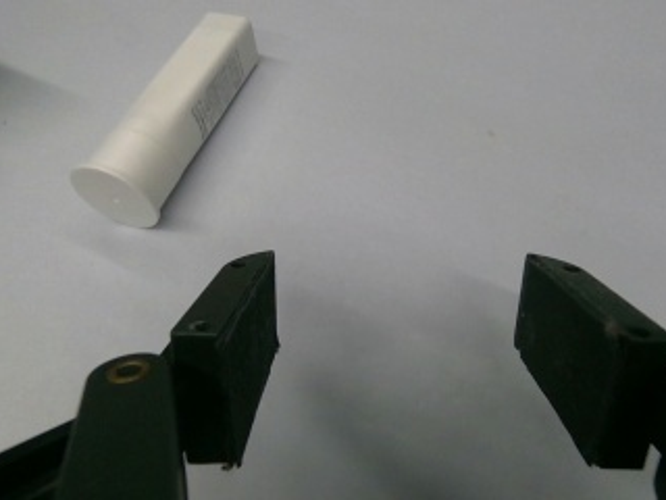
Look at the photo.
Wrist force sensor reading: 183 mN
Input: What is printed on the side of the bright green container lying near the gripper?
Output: The container is white, not green.
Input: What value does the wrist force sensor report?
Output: The wrist force sensor reports 183 mN.
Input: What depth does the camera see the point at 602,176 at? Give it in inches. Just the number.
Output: 6.0
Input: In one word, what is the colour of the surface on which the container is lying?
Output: Grey
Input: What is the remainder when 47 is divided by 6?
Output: The remainder is 5.
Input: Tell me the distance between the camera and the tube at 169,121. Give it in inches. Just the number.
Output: 5.7
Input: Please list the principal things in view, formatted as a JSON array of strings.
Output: ["white container", "black gripper jaws"]
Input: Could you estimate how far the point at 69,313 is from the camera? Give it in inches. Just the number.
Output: 5.3
